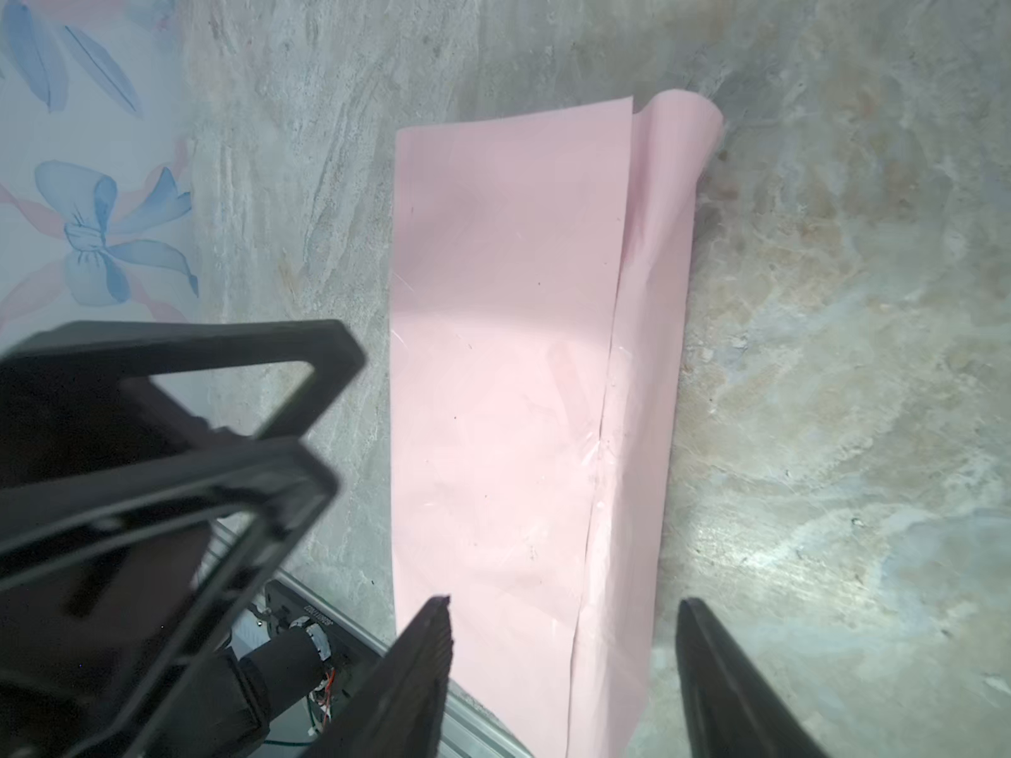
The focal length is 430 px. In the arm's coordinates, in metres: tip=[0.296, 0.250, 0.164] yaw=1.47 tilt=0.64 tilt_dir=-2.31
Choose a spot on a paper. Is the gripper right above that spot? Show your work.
Paper: at (543, 206)
Where the gripper would land: (708, 452)
Gap right in the picture ≈ -0.049 m
Gap up in the picture ≈ 0.106 m
Picture right, in the arm's axes = (cos(yaw), sin(yaw)) = (cos(1.47), sin(1.47)) = (0.101, 0.995)
Picture up, in the arm's axes = (-sin(yaw), cos(yaw)) = (-0.995, 0.101)
Move = gap right * picture right + gap up * picture up = -0.049 * (0.101, 0.995) + 0.106 * (-0.995, 0.101) = (-0.110, -0.038) m
Goal = tip + move = (0.296, 0.250) + (-0.110, -0.038) = (0.186, 0.212) m
Length of the move = sqrt((-0.110)^2 + (-0.038)^2) = 0.116 m
Lined up (within 0.02 m)? 0.116 >= 0.02, so no
